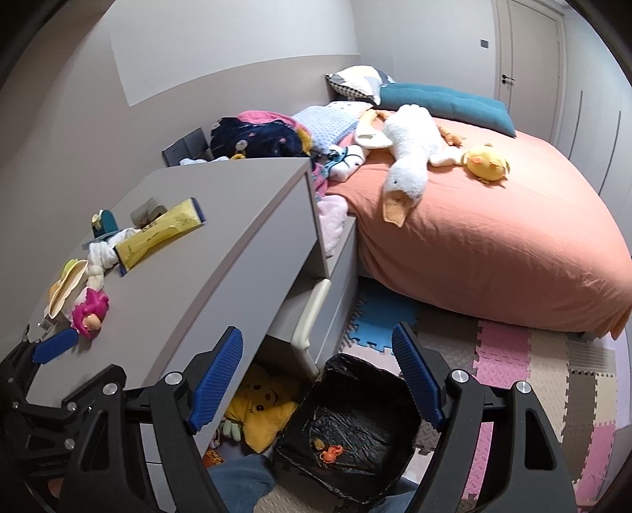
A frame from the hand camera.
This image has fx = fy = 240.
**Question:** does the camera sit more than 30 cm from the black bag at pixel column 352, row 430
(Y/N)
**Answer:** Y

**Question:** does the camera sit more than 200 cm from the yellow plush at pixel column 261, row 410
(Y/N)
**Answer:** N

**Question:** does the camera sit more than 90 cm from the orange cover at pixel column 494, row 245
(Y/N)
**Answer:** N

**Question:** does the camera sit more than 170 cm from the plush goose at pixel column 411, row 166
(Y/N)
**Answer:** N

